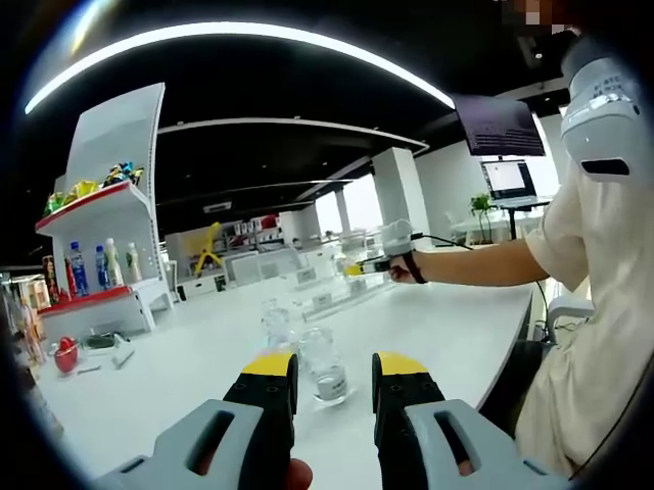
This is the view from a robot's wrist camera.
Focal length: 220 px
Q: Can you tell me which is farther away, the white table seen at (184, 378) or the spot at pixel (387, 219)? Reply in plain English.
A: The spot at pixel (387, 219) is the farther one.
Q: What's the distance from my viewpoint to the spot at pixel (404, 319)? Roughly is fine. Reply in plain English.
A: Looks like 0.4 metres.
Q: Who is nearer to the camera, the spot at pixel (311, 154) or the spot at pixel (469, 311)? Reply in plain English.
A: The spot at pixel (469, 311), by the look of it.
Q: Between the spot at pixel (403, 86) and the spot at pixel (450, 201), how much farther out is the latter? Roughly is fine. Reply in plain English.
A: 2.3 metres.
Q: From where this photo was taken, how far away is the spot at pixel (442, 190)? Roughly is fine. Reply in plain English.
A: Looks like 4.9 metres.
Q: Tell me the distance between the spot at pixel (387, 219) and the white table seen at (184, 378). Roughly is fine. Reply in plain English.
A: Around 5.1 metres.
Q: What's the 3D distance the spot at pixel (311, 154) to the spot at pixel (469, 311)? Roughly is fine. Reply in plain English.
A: About 4.6 metres.
